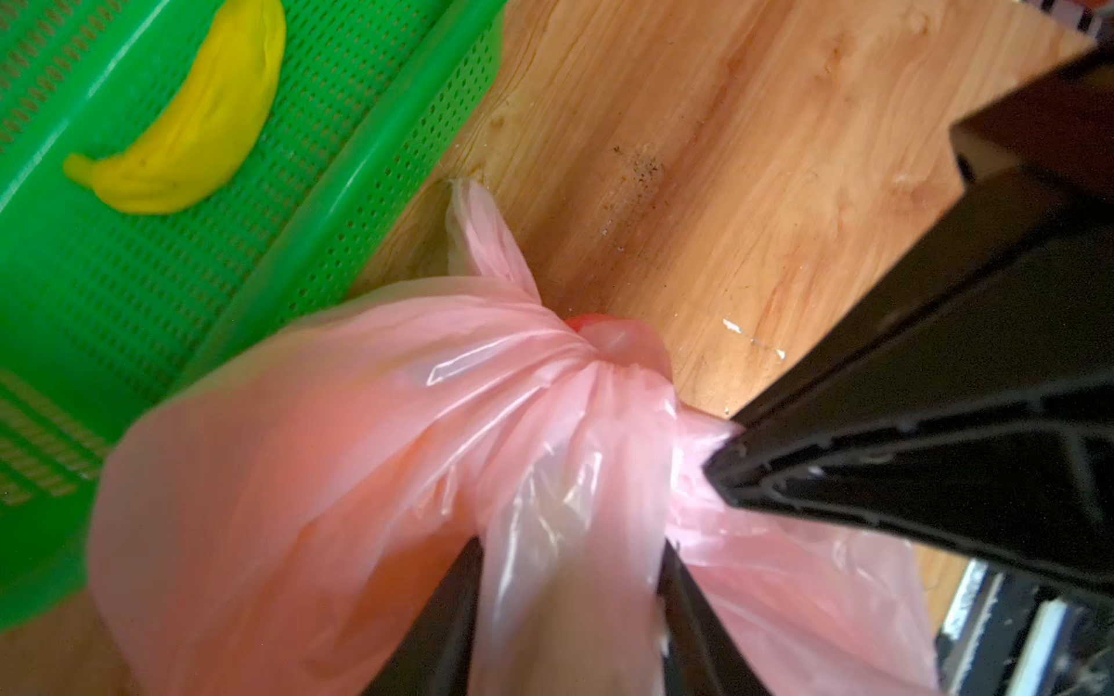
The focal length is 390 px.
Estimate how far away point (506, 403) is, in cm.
9.2
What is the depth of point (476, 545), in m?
0.089
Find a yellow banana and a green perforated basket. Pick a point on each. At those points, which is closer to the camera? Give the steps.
Yellow banana: pixel (187, 131), depth ≈ 21.2 cm
Green perforated basket: pixel (361, 181), depth ≈ 17.1 cm
Compare the depths: 17.1 < 21.2
Closer to the camera: green perforated basket
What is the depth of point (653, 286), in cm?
24.5
